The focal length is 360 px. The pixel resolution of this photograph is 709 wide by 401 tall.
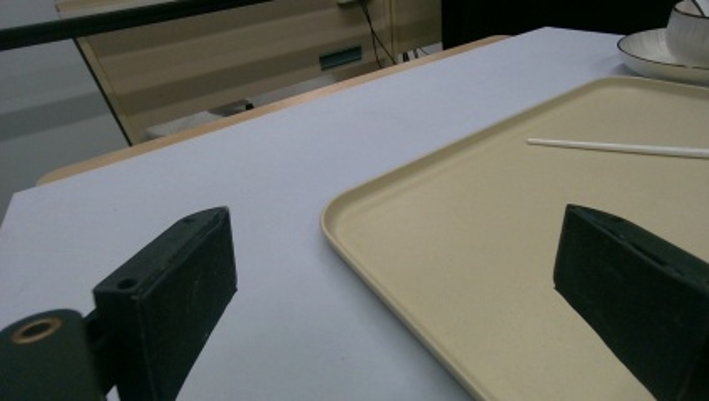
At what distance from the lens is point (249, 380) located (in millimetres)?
168

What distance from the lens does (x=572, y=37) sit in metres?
0.573

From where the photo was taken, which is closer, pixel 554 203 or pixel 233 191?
pixel 554 203

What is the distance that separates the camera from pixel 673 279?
0.064 metres

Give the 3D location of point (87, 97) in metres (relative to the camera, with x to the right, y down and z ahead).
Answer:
(-0.822, -0.317, 1.107)

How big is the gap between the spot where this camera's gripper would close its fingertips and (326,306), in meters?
0.101

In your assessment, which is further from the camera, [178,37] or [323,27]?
[323,27]

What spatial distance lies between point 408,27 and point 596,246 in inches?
68.16

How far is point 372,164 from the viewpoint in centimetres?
31.8

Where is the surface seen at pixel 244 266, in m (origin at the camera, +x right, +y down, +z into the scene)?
(-0.070, 0.042, 0.231)

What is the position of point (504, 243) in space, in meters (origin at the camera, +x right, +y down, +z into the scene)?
(0.090, 0.026, 0.219)

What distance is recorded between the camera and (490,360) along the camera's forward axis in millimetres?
161

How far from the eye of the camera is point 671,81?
0.358 metres

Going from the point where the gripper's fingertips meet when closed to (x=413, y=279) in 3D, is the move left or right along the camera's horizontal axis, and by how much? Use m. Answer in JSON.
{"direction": "right", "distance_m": 0.024}

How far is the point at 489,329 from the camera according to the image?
0.173m

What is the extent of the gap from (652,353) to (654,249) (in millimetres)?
20

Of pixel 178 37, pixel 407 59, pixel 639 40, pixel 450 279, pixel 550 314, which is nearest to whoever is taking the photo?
pixel 550 314

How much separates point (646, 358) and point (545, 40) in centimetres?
62.7

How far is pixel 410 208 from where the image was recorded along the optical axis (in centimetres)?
25.8

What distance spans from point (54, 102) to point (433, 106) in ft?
3.907

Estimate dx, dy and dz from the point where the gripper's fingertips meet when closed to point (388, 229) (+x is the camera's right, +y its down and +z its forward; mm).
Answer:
(13, 12, 129)

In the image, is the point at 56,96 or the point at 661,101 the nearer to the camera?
the point at 661,101

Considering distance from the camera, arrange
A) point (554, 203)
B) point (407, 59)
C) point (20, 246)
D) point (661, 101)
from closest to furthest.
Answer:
point (554, 203)
point (20, 246)
point (661, 101)
point (407, 59)

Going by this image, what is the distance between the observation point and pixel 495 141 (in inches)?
12.58

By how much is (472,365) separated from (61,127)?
1364mm

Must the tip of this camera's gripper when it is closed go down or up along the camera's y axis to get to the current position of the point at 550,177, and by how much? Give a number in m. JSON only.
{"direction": "up", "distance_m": 0.024}

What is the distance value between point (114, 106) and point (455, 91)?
1.199m
